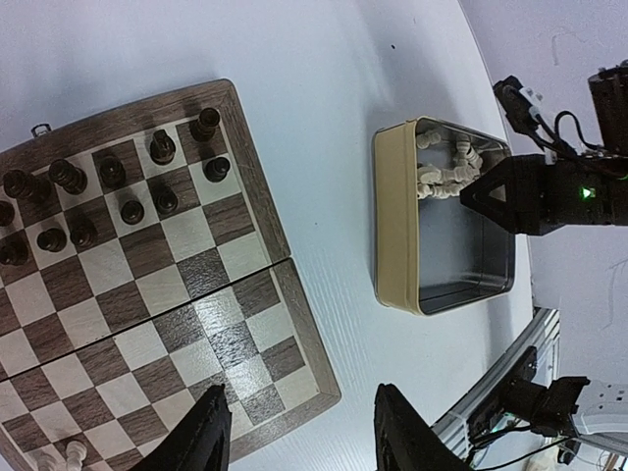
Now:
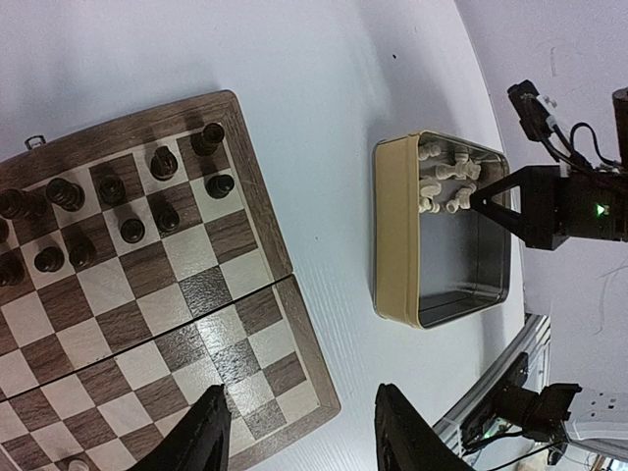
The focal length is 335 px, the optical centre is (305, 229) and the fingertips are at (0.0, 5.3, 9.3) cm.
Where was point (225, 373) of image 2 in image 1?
[223, 356]
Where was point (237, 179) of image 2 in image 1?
[235, 163]
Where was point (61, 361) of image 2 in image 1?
[61, 340]
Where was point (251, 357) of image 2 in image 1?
[249, 340]
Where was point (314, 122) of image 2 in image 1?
[312, 110]
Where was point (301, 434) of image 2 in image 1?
[301, 421]
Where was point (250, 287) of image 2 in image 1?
[248, 270]
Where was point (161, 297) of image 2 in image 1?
[159, 278]
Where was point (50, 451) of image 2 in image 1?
[49, 432]
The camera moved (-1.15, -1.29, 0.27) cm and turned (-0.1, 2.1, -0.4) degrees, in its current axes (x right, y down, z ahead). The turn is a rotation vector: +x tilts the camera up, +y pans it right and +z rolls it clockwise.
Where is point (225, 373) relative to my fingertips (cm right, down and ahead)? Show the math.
Same point in image 1: (223, 356)
Lens distortion: too large to triangulate
Depth ≈ 22.3 cm
Right of the camera ≈ -5.7 cm
Down from the camera ≈ 10.4 cm
Offset = (right, down, depth) − fingertips = (-5.7, 10.4, 22.3) − (0.0, 5.3, 9.3) = (-5.7, 5.1, 13.0) cm
Is that point where the fingertips would close? no
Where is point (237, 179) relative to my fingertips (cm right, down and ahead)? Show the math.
Same point in image 1: (235, 163)
Lens distortion: small
Without the rotation = (235, 163) rotated by (0.1, -2.1, 0.4) degrees = (223, 161)
Disparity in y = 161 − 179 = -18 px
Pixels from centre = 161 − 229 = -68 px
Depth = (focal length × move down − pixels from centre × move ahead) / disparity = (335 × (-1.29) − (-68) × 0.27) / (-18) = (-432.15 − (-18.36)) / (-18) = -413.79 / (-18) = 23.0 cm
Right of the camera ≈ -4.7 cm
Down from the camera ≈ -3.6 cm
Offset = (right, down, depth) − fingertips = (-4.7, -3.6, 23.0) − (0.0, 5.3, 9.3) = (-4.7, -8.9, 13.7) cm
Is that point where the fingertips would close? no
